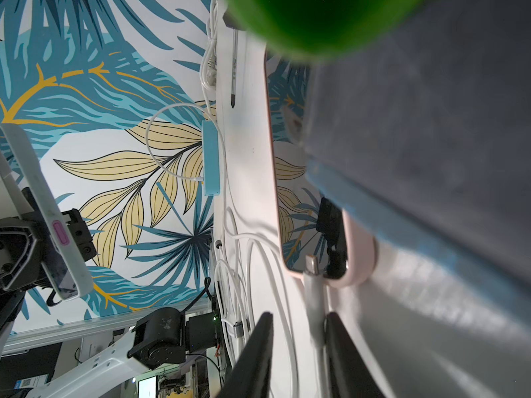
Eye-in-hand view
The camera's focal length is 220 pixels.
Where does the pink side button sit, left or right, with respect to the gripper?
left
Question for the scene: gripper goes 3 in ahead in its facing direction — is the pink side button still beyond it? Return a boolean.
true
